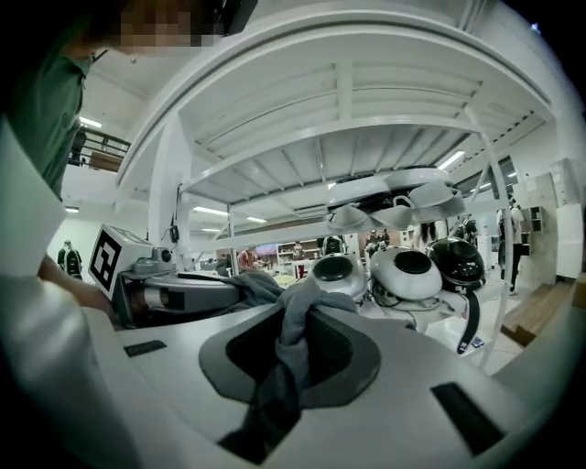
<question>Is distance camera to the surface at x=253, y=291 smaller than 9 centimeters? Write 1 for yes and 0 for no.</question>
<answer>0</answer>
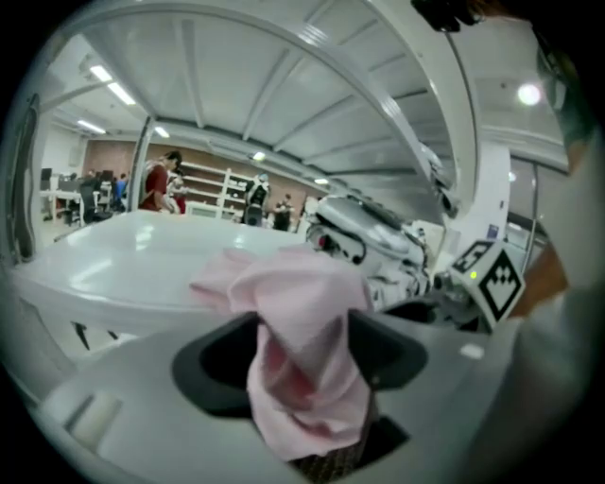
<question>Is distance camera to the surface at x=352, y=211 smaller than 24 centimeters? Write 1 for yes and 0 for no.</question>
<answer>0</answer>
